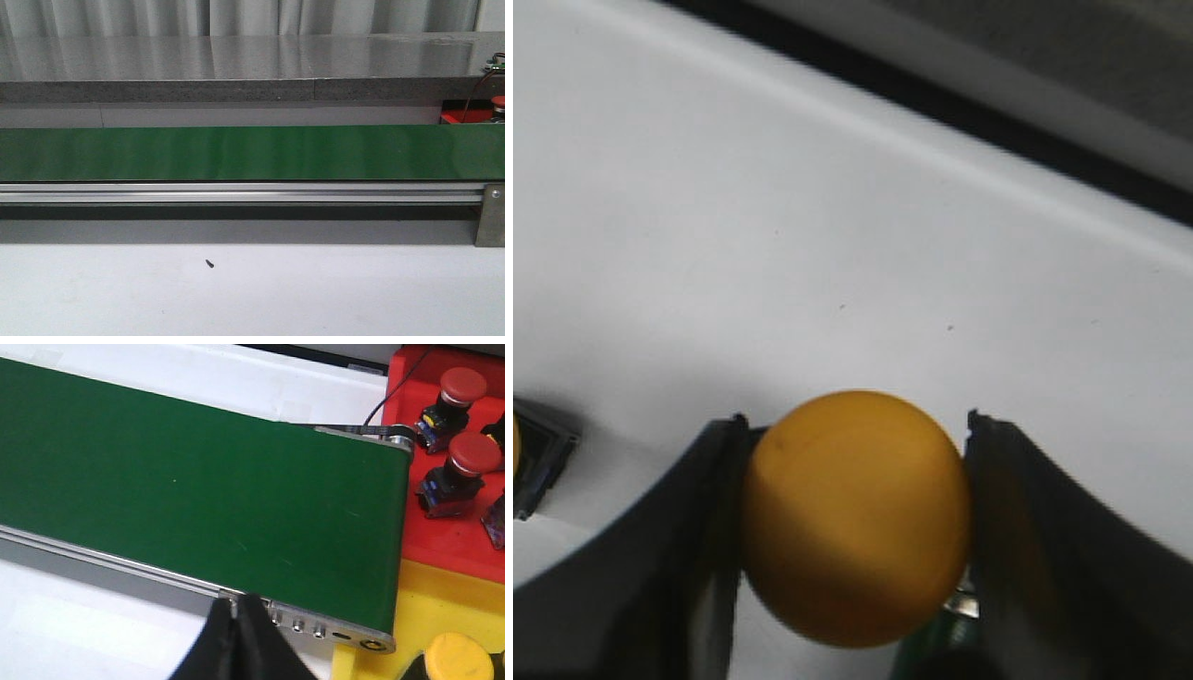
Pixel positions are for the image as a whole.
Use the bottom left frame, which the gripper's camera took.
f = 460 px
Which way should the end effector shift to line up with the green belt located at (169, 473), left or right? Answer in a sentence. The lateral correction needed for the green belt located at (169, 473) is to the left.
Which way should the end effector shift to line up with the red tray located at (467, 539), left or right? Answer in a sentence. The lateral correction needed for the red tray located at (467, 539) is to the right.
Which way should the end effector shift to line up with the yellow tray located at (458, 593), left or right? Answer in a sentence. The lateral correction needed for the yellow tray located at (458, 593) is to the right.
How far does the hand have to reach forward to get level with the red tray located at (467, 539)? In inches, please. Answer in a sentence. The red tray located at (467, 539) lies ahead of the gripper tips, along the gripper axis, by 10.3 inches.
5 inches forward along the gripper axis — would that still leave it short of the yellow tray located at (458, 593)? yes
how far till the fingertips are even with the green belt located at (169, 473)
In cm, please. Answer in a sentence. The approach depth from the fingertips to the green belt located at (169, 473) is about 23.0 centimeters.
